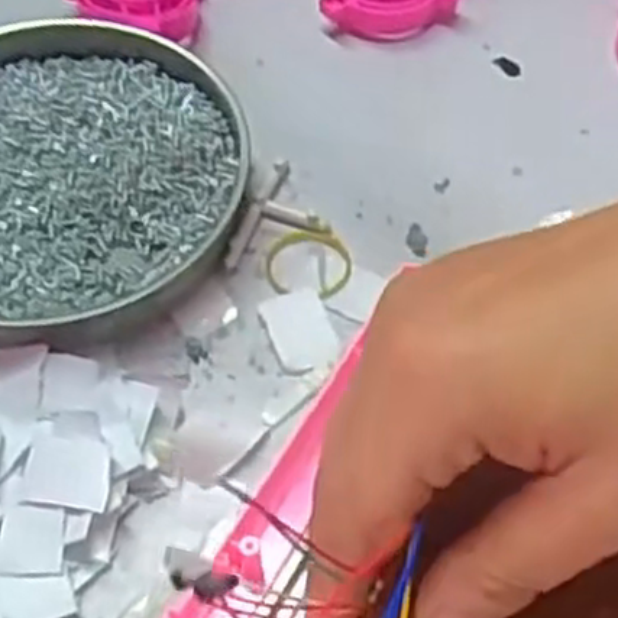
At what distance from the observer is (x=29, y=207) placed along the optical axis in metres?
0.380

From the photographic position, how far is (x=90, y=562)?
0.306 meters

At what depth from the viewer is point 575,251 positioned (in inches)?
8.46

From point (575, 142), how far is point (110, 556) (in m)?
0.230

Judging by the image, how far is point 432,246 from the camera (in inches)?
14.87

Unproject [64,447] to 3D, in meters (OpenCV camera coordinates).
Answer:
(-0.073, 0.041, 0.316)

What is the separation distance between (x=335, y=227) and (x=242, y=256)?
36 millimetres

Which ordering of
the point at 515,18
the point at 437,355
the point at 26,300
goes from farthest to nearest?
the point at 515,18, the point at 26,300, the point at 437,355

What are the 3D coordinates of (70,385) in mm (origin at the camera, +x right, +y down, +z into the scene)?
(-74, 24, 331)

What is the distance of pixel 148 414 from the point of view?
322 millimetres

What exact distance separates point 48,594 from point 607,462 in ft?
0.552

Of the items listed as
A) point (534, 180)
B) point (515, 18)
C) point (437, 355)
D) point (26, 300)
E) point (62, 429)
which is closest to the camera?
point (437, 355)

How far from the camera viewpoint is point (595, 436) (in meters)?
0.203

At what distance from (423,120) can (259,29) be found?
8.2cm

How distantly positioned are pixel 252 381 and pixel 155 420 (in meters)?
0.036

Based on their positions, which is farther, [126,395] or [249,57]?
[249,57]

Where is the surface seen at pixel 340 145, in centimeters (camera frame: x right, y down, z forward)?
(1.2, -6.1, 40.4)

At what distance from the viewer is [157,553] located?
0.314 metres

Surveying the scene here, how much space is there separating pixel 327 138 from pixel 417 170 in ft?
0.122

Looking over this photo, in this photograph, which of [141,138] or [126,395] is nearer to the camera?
[126,395]

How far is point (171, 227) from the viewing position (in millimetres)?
375

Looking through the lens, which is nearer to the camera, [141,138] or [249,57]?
[141,138]

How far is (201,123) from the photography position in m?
0.386
